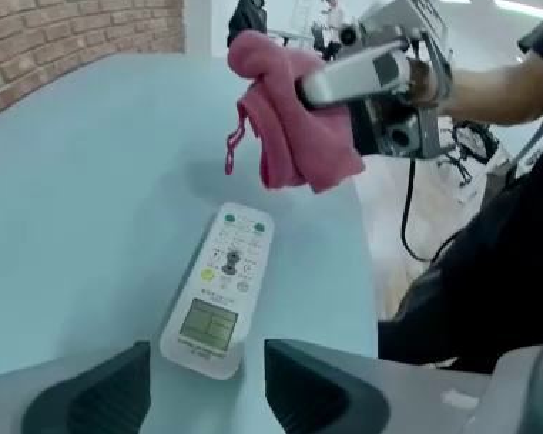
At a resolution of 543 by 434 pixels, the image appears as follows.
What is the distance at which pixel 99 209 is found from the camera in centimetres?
16.3

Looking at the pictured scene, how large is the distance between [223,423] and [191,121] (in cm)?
36.2

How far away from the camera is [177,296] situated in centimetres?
13.8

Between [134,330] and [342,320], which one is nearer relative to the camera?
[134,330]

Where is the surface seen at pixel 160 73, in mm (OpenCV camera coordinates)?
(-265, -392, 463)

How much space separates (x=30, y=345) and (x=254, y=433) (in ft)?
0.552

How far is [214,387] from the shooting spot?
10.8 cm

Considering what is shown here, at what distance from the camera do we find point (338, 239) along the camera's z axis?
8.65 inches

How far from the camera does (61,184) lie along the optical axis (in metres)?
0.167

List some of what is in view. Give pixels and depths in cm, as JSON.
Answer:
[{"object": "white remote control", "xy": [221, 293], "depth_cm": 13.1}, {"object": "cloth", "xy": [294, 123], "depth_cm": 13.5}]

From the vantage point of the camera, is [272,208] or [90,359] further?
[272,208]

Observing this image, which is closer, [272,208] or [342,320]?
[342,320]

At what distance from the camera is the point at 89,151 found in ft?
0.696

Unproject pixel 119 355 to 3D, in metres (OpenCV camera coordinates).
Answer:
(-0.053, 0.051, 0.055)

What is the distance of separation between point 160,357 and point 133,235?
105mm

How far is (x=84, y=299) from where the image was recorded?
4.34 inches

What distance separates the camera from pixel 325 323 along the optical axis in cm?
15.9
